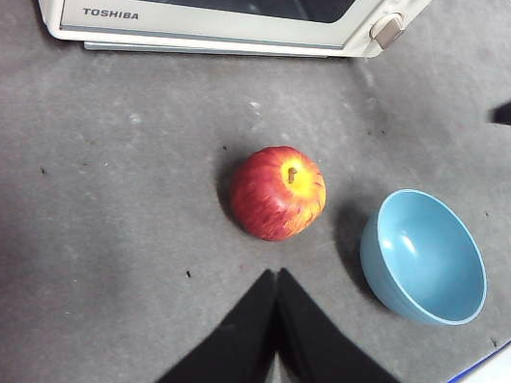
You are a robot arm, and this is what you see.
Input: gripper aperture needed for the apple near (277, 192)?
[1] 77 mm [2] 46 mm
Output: 1
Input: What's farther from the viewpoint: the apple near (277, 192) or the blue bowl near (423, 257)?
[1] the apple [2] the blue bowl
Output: 2
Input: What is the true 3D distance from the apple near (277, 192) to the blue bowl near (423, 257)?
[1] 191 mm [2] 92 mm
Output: 1
